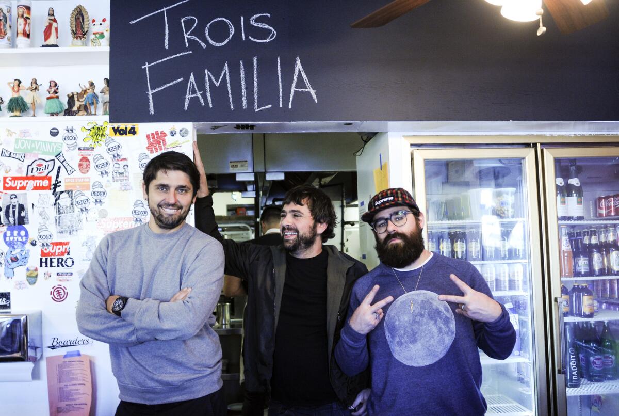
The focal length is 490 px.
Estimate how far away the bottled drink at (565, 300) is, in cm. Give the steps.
Edge pixels: (564, 285), (565, 316)
Physical span ≈ 20.8 cm
Apparent span = √((565 − 564)² + (316 − 285)²) = 31 px
Distance from the camera = focal length × physical span ÷ apparent span = 490 × 20.8 ÷ 31 = 328.8 cm
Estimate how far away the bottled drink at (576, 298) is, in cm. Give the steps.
Edge pixels: (574, 283), (575, 316)
Physical span ≈ 22.1 cm
Apparent span = √((575 − 574)² + (316 − 283)²) = 33 px
Distance from the camera = focal length × physical span ÷ apparent span = 490 × 22.1 ÷ 33 = 328.2 cm
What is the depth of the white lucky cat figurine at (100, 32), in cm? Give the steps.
Edge pixels: (102, 17), (102, 46)
Physical span ≈ 16.2 cm
Apparent span = 46 − 17 = 29 px
Distance from the camera = focal length × physical span ÷ apparent span = 490 × 16.2 ÷ 29 = 273.7 cm
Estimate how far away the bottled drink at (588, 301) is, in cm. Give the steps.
Edge pixels: (586, 284), (587, 317)
Physical span ≈ 22.2 cm
Apparent span = √((587 − 586)² + (317 − 284)²) = 33 px
Distance from the camera = focal length × physical span ÷ apparent span = 490 × 22.2 ÷ 33 = 329.6 cm
